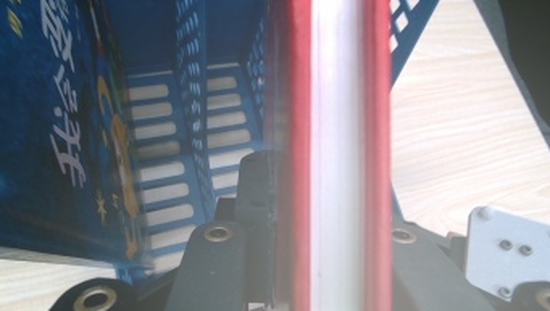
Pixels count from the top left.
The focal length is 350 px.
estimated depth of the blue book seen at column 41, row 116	0.107 meters
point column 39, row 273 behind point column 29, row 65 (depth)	0.204 meters
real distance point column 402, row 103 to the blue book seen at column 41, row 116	0.449 meters
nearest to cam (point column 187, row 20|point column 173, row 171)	point column 187, row 20
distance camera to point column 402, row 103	0.479 meters
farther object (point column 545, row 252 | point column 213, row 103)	point column 213, row 103
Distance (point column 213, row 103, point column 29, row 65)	0.305 meters
